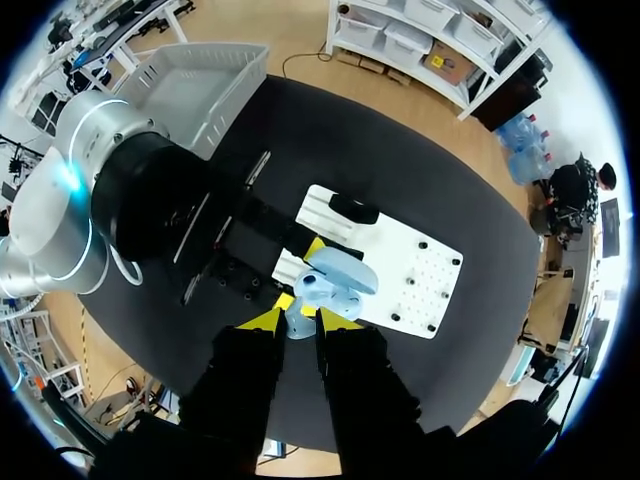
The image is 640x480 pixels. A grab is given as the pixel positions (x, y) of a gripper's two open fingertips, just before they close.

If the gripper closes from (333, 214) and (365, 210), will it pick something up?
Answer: No

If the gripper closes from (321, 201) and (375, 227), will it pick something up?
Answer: Yes

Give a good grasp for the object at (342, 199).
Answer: [[344, 227], [356, 197]]

